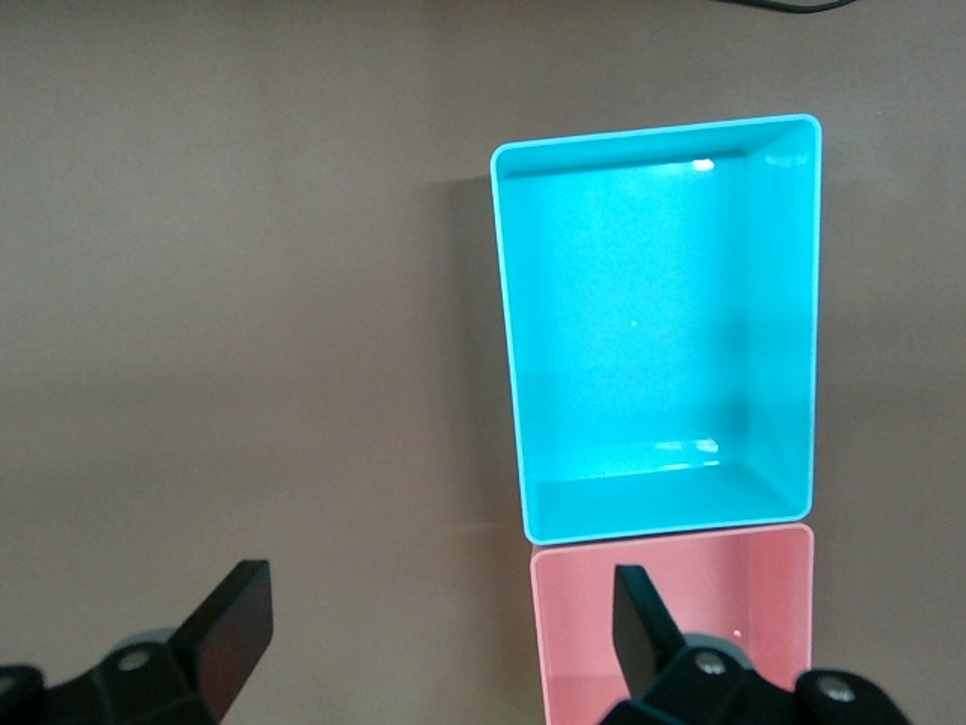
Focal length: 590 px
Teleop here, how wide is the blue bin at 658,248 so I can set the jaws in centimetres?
25.5 cm
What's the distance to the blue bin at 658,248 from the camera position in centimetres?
53.2 cm
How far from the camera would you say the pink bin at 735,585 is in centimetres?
60.2 cm
